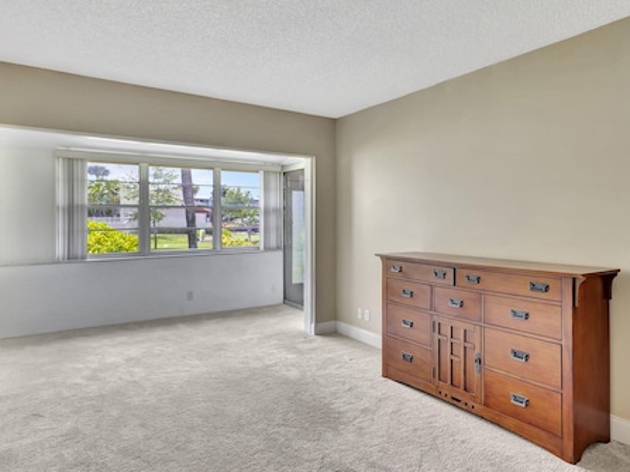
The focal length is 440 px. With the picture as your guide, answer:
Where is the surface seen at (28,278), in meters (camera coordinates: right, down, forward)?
(-3.41, 0.50, 5.78)

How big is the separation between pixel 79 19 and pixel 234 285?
453 centimetres

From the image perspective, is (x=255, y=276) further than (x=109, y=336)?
Yes

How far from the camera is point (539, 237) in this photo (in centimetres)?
303

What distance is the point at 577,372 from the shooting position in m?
2.39

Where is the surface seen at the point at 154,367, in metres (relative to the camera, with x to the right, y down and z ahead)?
(-1.45, 1.20, 4.31)

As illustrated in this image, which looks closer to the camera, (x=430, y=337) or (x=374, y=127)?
(x=430, y=337)

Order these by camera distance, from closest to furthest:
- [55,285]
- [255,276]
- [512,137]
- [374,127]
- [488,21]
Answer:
[488,21] → [512,137] → [374,127] → [55,285] → [255,276]

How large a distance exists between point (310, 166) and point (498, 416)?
3.43 metres

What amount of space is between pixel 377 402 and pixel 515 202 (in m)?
1.83

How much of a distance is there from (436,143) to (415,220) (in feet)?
2.55

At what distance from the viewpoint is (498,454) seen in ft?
8.21

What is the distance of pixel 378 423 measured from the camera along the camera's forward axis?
117 inches

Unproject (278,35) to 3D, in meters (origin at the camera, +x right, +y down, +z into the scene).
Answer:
(-0.23, -1.35, 2.97)

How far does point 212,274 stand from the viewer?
672 cm

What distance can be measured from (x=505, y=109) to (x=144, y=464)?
3.35m

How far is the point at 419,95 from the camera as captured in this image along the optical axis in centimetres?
413

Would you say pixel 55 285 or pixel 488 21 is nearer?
pixel 488 21

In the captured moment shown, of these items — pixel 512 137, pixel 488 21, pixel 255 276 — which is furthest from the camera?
pixel 255 276

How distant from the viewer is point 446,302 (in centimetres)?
319

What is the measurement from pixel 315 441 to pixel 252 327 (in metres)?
3.07

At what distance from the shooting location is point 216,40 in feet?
10.2

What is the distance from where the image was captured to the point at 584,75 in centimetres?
270
